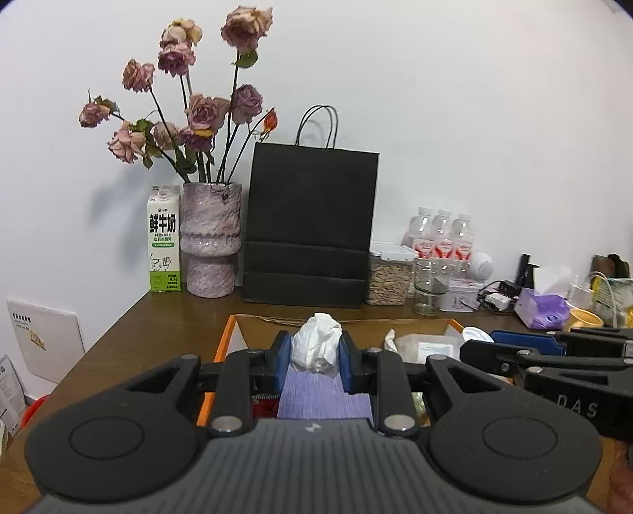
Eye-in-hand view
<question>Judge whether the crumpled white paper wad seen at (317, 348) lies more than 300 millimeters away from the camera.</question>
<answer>no</answer>
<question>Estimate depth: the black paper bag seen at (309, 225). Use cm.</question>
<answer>about 58.8 centimeters</answer>
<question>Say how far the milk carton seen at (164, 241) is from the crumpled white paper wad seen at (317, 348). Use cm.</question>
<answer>about 55.4 centimeters</answer>
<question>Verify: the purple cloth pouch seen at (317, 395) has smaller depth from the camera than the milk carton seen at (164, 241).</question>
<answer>yes</answer>
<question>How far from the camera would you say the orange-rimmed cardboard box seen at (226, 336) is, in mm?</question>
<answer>about 322 millimeters</answer>
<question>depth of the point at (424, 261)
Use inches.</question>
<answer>about 25.7 inches</answer>
